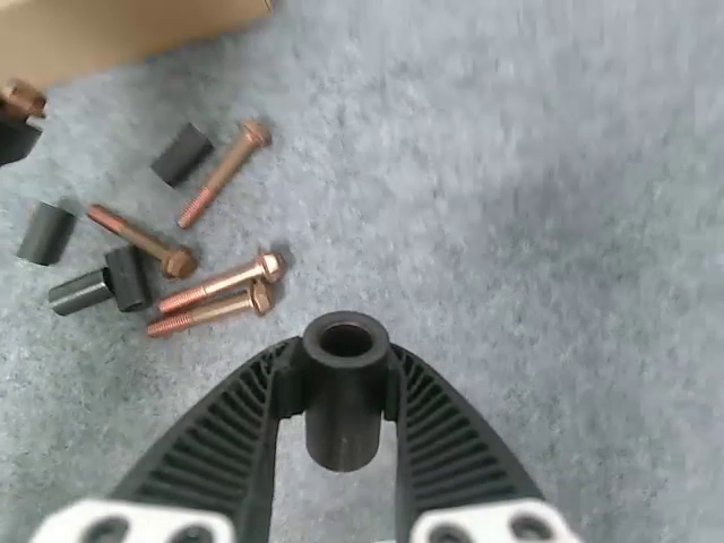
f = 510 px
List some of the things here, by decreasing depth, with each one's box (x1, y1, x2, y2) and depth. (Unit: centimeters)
- copper hex bolt: [178, 120, 270, 229], 28.9 cm
- brown cardboard box: [0, 0, 270, 87], 28.2 cm
- copper hex bolt: [87, 205, 198, 278], 28.0 cm
- copper hex bolt: [158, 252, 285, 314], 27.4 cm
- copper hex bolt: [146, 282, 274, 337], 27.2 cm

